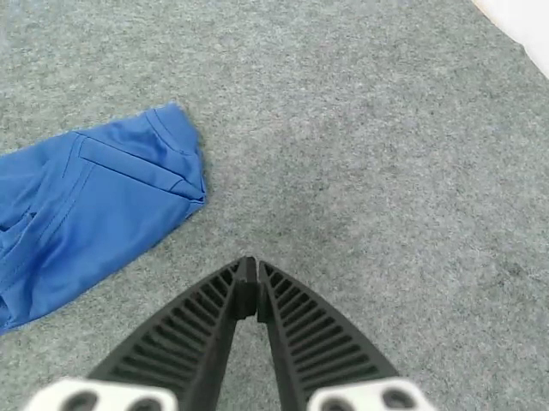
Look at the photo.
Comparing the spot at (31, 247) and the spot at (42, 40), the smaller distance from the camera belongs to the spot at (31, 247).
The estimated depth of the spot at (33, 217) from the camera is 10.7 inches.
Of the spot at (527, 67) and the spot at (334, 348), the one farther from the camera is the spot at (527, 67).
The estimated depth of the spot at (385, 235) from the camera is 12.5 inches.
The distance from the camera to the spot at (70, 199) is 11.0 inches.
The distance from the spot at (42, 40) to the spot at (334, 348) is 16.0 inches.
